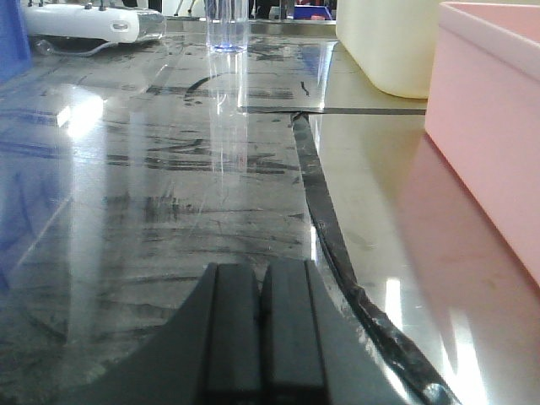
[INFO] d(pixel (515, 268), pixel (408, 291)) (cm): 7
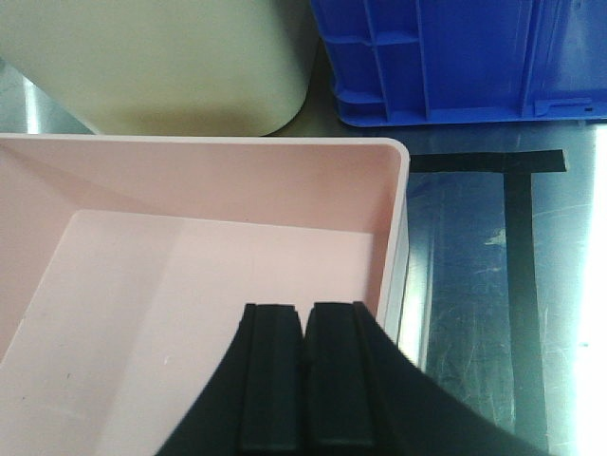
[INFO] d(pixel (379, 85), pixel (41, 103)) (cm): 40
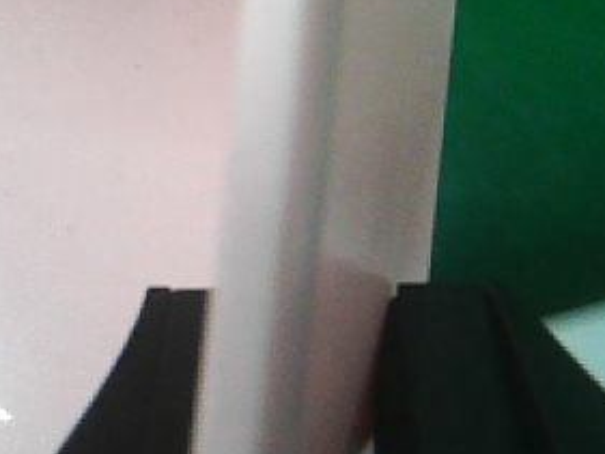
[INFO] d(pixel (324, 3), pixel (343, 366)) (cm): 3
